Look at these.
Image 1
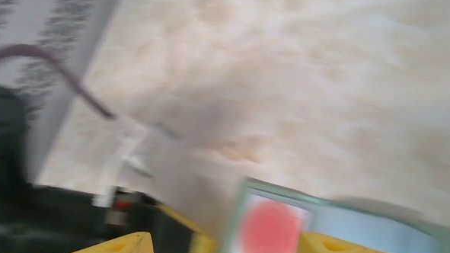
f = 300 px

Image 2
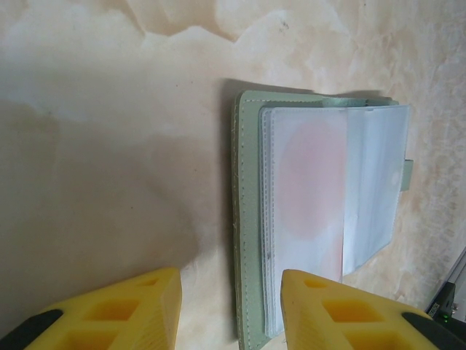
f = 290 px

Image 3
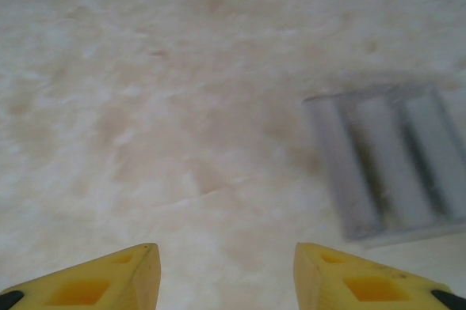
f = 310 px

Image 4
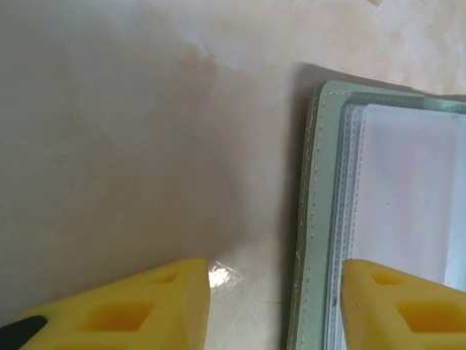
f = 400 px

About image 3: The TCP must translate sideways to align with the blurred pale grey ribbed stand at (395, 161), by 11.5 centimetres right.
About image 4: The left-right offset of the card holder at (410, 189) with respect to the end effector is 4.6 centimetres right.
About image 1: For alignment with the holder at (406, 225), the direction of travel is right.
